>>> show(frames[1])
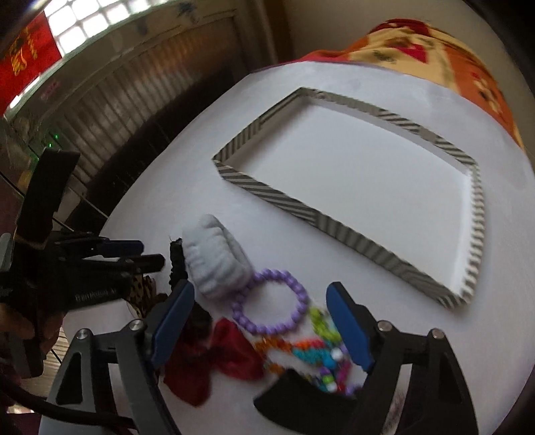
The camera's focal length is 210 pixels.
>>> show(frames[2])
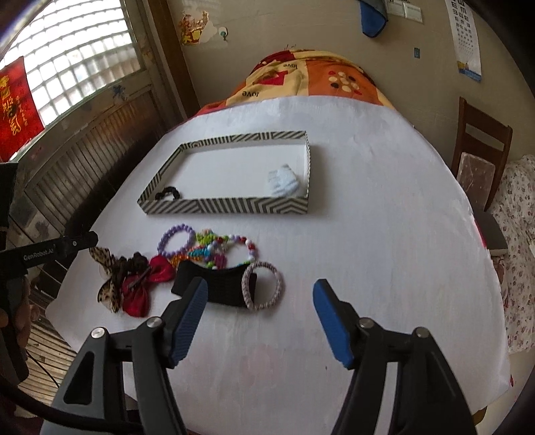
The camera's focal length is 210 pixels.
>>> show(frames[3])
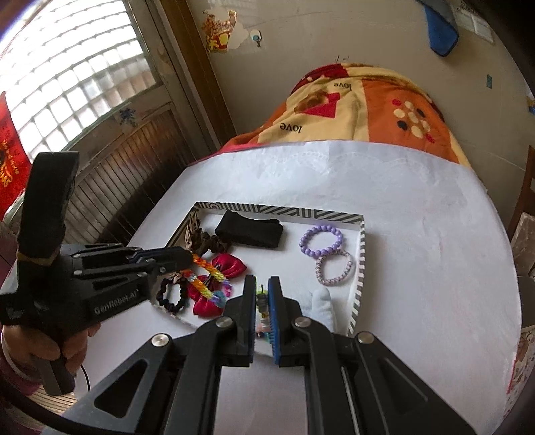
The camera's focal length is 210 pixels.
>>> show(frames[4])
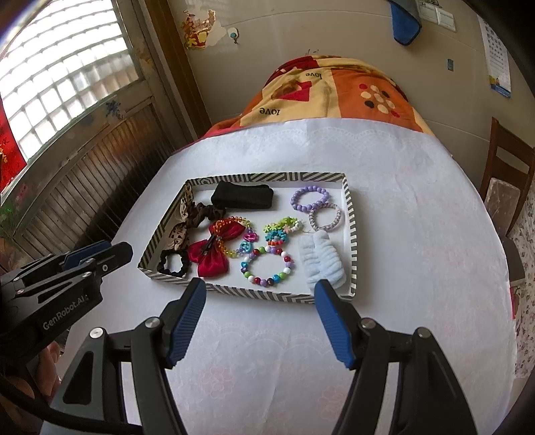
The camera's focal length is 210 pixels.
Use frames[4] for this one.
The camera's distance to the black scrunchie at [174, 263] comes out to 32.8 centimeters.
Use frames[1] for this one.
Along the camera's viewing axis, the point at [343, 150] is 25.2 centimeters out.
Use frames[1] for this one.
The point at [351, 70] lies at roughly 28.6 centimeters from the camera.
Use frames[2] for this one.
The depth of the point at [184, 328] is 7.6 centimeters.
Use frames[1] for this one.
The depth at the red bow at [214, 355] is 15.4 centimeters.
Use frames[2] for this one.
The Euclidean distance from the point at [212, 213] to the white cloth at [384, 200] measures 29.9 centimeters.
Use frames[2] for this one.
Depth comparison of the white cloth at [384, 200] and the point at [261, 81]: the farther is the point at [261, 81].
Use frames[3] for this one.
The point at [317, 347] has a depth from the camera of 6.0 centimeters.
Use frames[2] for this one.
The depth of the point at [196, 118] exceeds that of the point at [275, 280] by 32.0 centimeters.
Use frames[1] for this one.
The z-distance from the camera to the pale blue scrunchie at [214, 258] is 17.5 centimeters.
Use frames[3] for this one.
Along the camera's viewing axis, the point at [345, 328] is 21.8 centimeters out.
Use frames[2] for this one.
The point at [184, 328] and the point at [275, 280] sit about 18.6 centimeters from each other.
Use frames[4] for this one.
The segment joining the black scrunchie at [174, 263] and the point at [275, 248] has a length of 17.4 centimeters.
